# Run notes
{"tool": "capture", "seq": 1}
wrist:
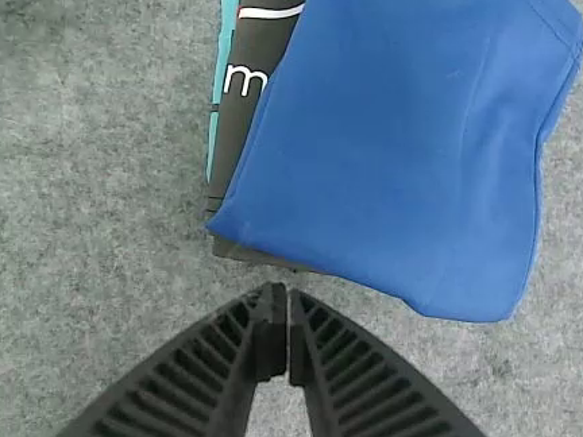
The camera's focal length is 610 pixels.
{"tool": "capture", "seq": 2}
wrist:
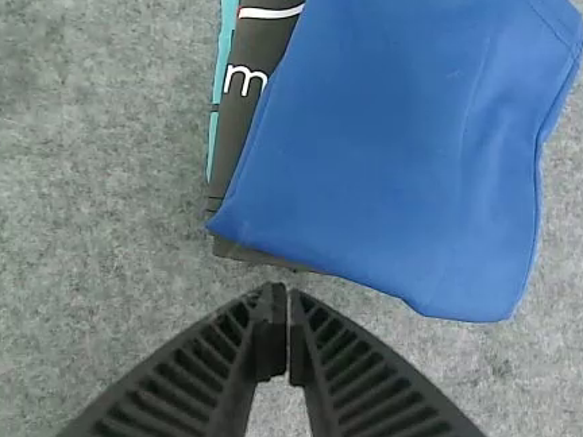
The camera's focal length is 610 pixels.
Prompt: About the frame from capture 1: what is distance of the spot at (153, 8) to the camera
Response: The depth is 31.2 cm.

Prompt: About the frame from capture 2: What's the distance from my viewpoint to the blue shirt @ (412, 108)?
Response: It's roughly 26.3 cm from the lens.

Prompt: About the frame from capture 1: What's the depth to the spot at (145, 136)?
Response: 30.8 cm.

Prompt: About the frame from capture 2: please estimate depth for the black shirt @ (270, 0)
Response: The camera is 27.6 cm from the black shirt @ (270, 0).

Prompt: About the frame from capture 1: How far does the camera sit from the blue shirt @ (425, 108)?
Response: About 26.3 cm from the camera.

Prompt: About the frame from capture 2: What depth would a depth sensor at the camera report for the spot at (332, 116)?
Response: Its depth is about 26.0 cm.

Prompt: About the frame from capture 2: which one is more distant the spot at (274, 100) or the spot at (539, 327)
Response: It would be the spot at (539, 327).

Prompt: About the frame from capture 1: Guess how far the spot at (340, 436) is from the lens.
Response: It's about 9.0 cm away.

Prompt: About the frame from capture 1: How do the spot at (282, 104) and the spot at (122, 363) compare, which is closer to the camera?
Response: The spot at (282, 104).

